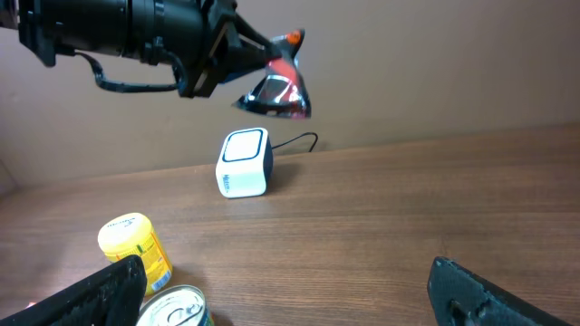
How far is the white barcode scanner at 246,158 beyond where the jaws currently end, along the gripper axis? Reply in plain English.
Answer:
The approach depth from the fingertips to the white barcode scanner at 246,158 is about 407 mm.
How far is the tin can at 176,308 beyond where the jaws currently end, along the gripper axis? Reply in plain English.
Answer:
The approach depth from the fingertips to the tin can at 176,308 is about 133 mm.
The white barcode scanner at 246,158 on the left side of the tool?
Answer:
yes
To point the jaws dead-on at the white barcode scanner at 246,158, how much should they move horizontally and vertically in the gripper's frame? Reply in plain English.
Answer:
Aligning the claw with the white barcode scanner at 246,158 in the gripper's frame takes 75 mm to the left and 140 mm down.
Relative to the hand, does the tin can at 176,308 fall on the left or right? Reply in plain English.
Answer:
In this image, the tin can at 176,308 sits on the gripper's left.
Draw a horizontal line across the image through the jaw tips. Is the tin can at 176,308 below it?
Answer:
Yes.
